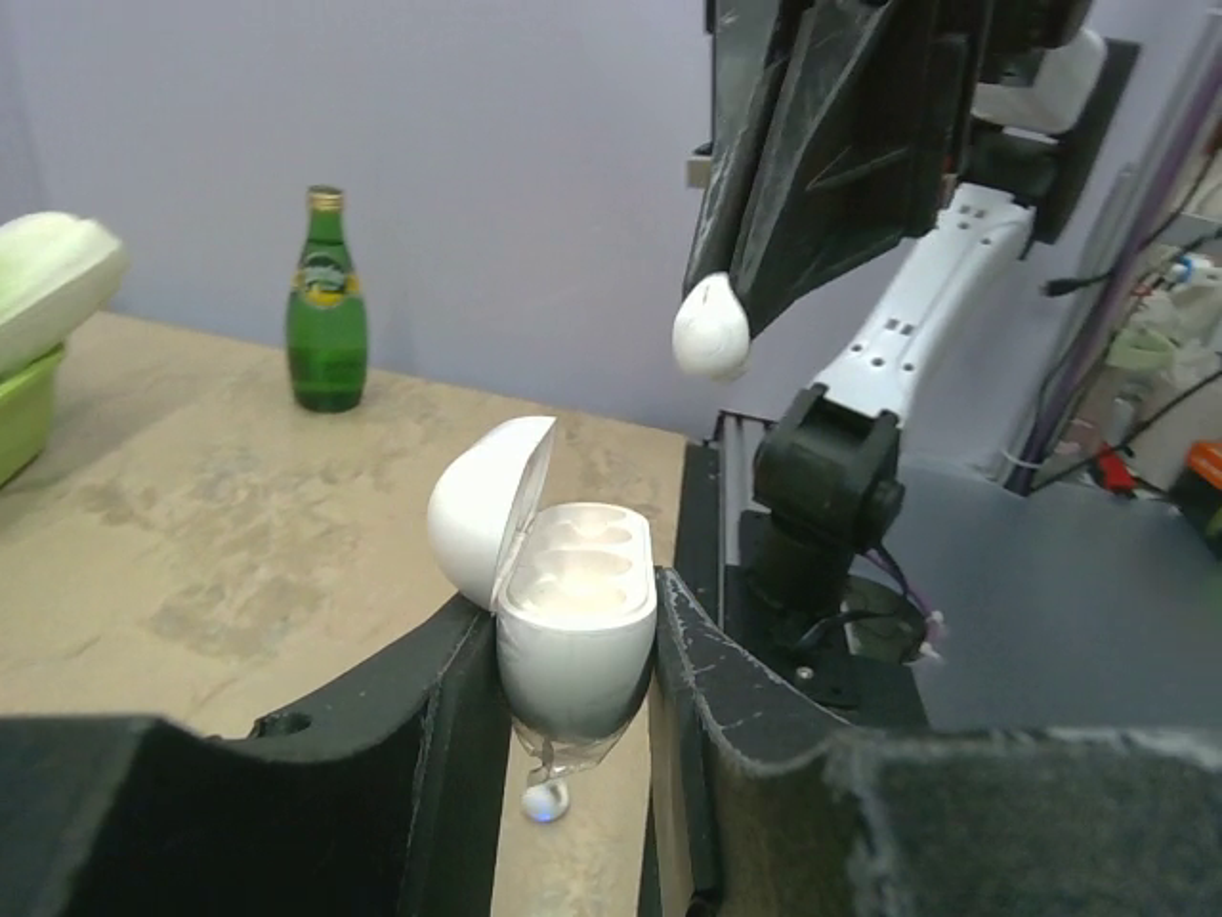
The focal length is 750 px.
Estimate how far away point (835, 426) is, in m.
0.453
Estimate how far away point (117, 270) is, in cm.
52.4
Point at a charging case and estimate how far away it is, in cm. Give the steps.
Pixel: (562, 574)
Endpoints: (489, 435), (630, 717)
Size in the image = sqrt((630 - 489)^2 + (717 - 435)^2) = 315 px
Physical size ≈ 5.0 cm
Depth = focal length * physical size / size in the image = 750 * 5.0 / 315 = 11.9 cm
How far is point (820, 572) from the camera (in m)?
0.483
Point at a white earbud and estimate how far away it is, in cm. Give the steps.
Pixel: (711, 339)
Endpoints: (711, 276), (711, 377)
Size in the image = 377 - 276 = 101 px
Physical size ≈ 2.2 cm
Depth = focal length * physical size / size in the image = 750 * 2.2 / 101 = 16.3 cm
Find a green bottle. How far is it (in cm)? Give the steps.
Pixel: (325, 325)
Endpoints: (327, 186), (327, 411)
Size in the image = 411 - 186 = 225 px
Physical size ≈ 18.9 cm
Depth = focal length * physical size / size in the image = 750 * 18.9 / 225 = 63.0 cm
